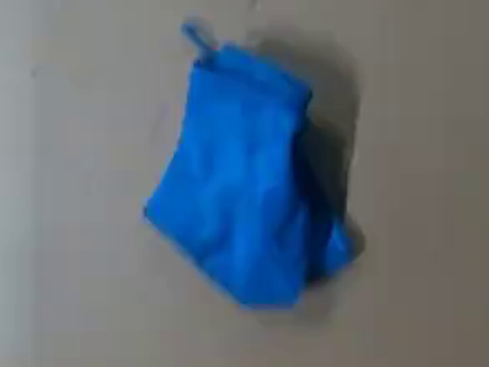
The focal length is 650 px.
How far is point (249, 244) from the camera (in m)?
0.411
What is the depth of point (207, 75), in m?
0.380
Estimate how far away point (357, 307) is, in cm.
46.0
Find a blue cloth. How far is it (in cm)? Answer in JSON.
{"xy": [239, 201], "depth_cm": 40.2}
